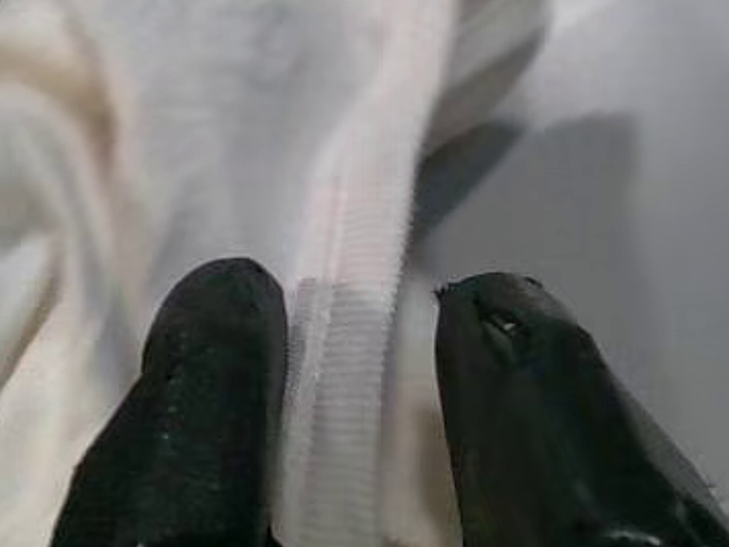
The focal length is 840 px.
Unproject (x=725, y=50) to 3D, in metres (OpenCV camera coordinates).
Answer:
(0.072, -0.045, 0.171)

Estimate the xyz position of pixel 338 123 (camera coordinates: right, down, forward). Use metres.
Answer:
(-0.004, -0.024, 0.134)

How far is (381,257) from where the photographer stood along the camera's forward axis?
113 millimetres

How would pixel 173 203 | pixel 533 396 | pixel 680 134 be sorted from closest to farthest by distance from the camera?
1. pixel 533 396
2. pixel 173 203
3. pixel 680 134

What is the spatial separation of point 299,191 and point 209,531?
2.84 inches

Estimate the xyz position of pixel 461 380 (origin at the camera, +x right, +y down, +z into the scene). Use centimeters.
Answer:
(1.0, 1.1, 8.8)

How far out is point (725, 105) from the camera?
0.166m

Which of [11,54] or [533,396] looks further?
[11,54]

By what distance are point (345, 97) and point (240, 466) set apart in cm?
8.5

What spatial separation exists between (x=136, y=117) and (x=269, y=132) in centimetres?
2.1

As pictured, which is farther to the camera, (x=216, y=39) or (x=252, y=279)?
(x=216, y=39)

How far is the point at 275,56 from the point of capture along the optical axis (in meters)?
0.140

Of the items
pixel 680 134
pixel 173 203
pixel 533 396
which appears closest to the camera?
pixel 533 396

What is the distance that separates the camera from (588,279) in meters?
0.165

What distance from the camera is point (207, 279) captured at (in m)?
0.088

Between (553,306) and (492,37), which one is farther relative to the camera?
(492,37)

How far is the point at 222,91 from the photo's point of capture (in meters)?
0.133

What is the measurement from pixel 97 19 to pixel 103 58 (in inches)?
0.44

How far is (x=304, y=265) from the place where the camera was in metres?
0.114

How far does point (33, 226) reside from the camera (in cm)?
13.7

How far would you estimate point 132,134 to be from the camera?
0.126 m

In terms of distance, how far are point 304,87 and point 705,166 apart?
79 mm

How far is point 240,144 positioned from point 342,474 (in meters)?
0.057
